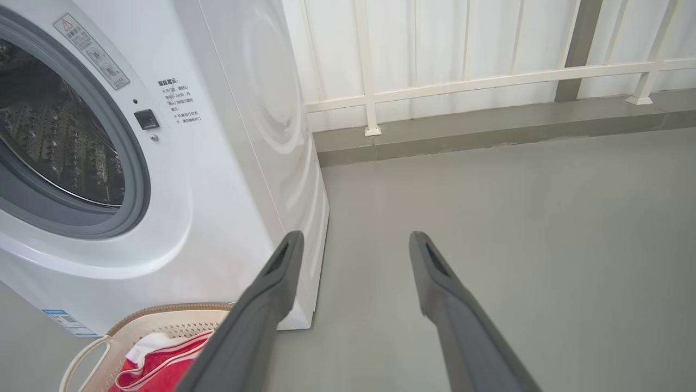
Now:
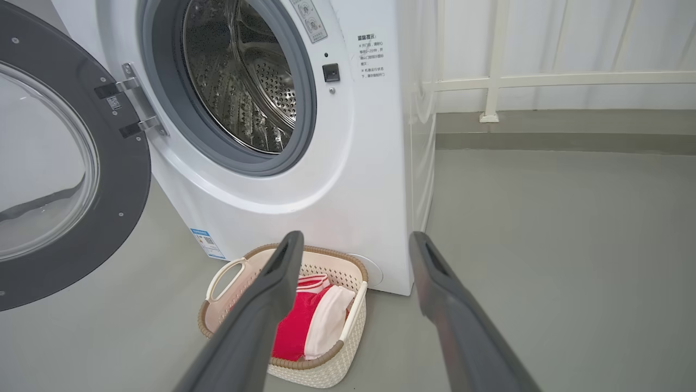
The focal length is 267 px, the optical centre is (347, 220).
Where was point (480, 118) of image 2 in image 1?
[365, 132]
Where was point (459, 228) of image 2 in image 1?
[356, 243]
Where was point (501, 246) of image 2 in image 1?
[393, 253]
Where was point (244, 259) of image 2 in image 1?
[109, 336]
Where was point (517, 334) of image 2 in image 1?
[413, 340]
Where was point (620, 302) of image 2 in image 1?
[494, 285]
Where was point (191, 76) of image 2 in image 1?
[1, 132]
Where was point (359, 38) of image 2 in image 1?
[160, 83]
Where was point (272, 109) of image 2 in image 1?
hidden
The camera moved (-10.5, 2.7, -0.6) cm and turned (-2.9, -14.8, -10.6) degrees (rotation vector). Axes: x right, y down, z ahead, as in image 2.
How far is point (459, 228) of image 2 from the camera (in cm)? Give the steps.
In image 1: (356, 243)
Lens distortion: small
Without the rotation = (356, 243) rotated by (2.9, 14.8, 10.6) degrees = (423, 238)
Disparity in x = 423 − 459 = -36 px
Pixels from centre = 423 − 347 = 76 px
Depth = (focal length × move right − pixels from centre × move ahead) / disparity = (267 × (-10.5) − 76 × (-0.6)) / (-36) = (-2803.5 − (-45.6)) / (-36) = -2757.9 / (-36) = 76.6 cm
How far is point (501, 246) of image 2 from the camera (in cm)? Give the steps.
In image 1: (393, 253)
Lens distortion: small
Without the rotation = (393, 253) rotated by (2.9, 14.8, 10.6) degrees = (462, 257)
Disparity in x = 462 − 501 = -39 px
Pixels from centre = 462 − 347 = 115 px
Depth = (focal length × move right − pixels from centre × move ahead) / disparity = (267 × (-10.5) − 115 × (-0.6)) / (-39) = (-2803.5 − (-69)) / (-39) = -2734.5 / (-39) = 70.1 cm
